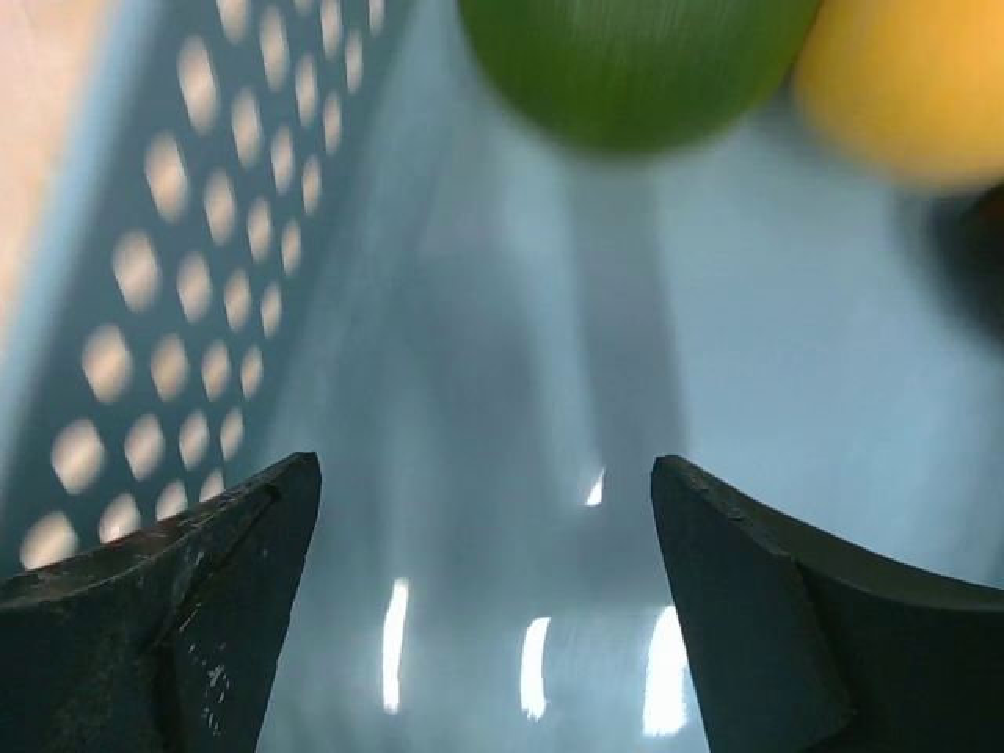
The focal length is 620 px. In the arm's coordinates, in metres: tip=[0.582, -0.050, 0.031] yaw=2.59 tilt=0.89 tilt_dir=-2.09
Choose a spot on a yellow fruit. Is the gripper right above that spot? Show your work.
Yellow fruit: at (916, 77)
Going straight down, the gripper lands at: (486, 465)
Offset right in the image ≈ 0.085 m
Offset up in the image ≈ 0.080 m
Image right, in the arm's axes = (cos(yaw), sin(yaw)) = (cos(2.59), sin(2.59)) = (-0.852, 0.524)
Image up, in the arm's axes = (-sin(yaw), cos(yaw)) = (-0.524, -0.852)
Move = offset right * image right + offset up * image up = 0.085 * (-0.852, 0.524) + 0.080 * (-0.524, -0.852) = (-0.114, -0.024) m
New position = tip + move = (0.582, -0.050) + (-0.114, -0.024) = (0.468, -0.074) m
Distance to move = sqrt((-0.114)^2 + (-0.024)^2) = 0.116 m
Lined up (within 0.02 m)? 0.116 >= 0.02, so no
